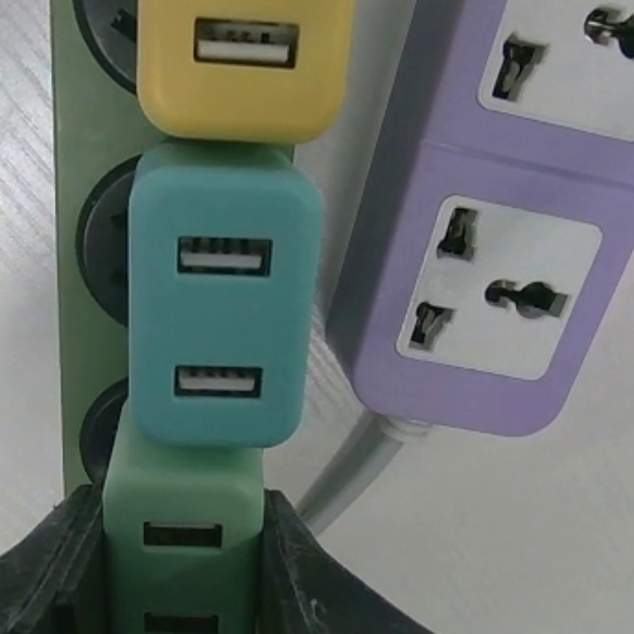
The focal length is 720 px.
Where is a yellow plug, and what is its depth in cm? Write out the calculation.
Location: (242, 48)
Edges: (139, 57), (347, 57)
Size in pixels = 347 - 139 = 208 px
Actual size: about 2.4 cm
Depth = focal length * actual size / size in pixels = 720 * 2.4 / 208 = 8.3 cm
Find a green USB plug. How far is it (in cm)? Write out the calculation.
Location: (185, 509)
Edges: (107, 536), (258, 541)
Size in pixels = sqrt((258 - 107)^2 + (541 - 536)^2) = 151 px
Actual size: about 2.4 cm
Depth = focal length * actual size / size in pixels = 720 * 2.4 / 151 = 11.4 cm
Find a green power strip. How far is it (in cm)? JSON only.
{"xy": [102, 128], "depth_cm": 12.9}
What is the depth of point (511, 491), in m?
0.202
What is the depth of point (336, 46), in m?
0.082
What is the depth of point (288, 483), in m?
0.199
